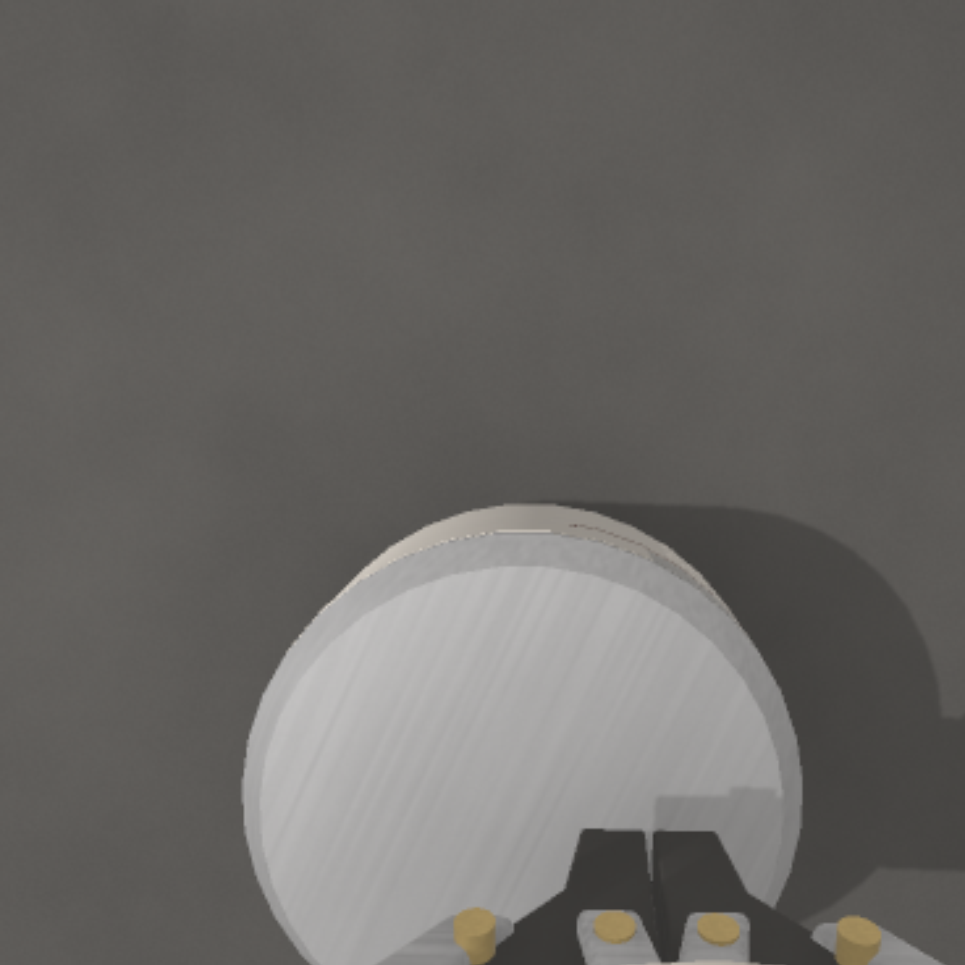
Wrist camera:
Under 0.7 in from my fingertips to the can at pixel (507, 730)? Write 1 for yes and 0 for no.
0

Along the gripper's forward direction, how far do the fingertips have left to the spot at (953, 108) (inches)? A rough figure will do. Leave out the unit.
2

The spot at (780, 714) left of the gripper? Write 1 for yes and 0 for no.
0

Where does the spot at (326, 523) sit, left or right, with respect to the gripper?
left

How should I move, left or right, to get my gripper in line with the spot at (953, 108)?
right

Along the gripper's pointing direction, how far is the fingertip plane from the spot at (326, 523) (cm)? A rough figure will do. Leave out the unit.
5

